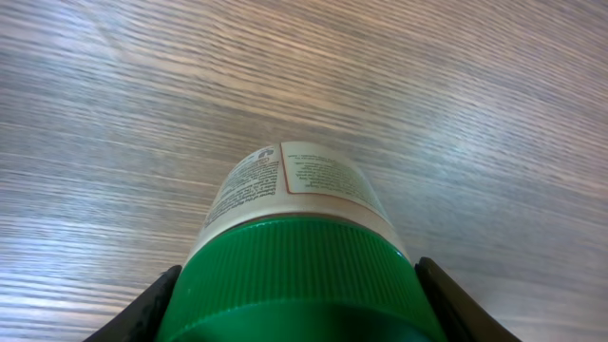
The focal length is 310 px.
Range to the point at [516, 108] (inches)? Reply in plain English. The point at [516, 108] lies at roughly 7.9 inches from the camera.
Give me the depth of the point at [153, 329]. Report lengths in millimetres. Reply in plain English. Measured from the camera, the point at [153, 329] is 65 millimetres away.
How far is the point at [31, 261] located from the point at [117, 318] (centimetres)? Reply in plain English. The real-world distance between the point at [31, 261] and the point at [117, 318] is approximately 15.9 centimetres.
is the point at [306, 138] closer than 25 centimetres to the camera Yes
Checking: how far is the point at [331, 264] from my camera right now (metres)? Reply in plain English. The z-distance from the camera to the point at [331, 264] is 0.063 metres.
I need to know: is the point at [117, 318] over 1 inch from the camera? Yes
